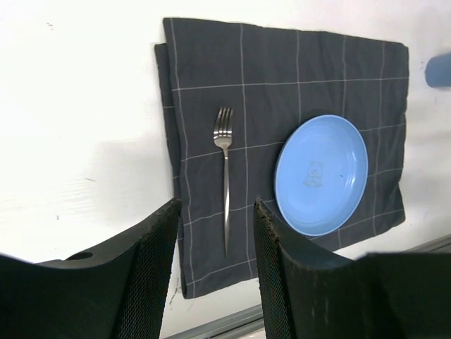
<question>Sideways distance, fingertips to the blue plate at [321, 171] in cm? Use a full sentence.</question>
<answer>The left-right offset of the blue plate with respect to the end effector is 17.0 centimetres to the right.</answer>
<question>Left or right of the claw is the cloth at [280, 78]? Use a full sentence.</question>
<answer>The cloth lies to the gripper's right.</answer>
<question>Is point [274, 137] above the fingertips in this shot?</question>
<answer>Yes.</answer>
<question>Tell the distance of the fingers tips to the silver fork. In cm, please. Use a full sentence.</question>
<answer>The straight-line distance between the gripper tips and the silver fork is 24.5 centimetres.</answer>
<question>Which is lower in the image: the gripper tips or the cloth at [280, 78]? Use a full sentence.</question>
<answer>In the image, the gripper tips appear lower than the cloth at [280, 78].</answer>
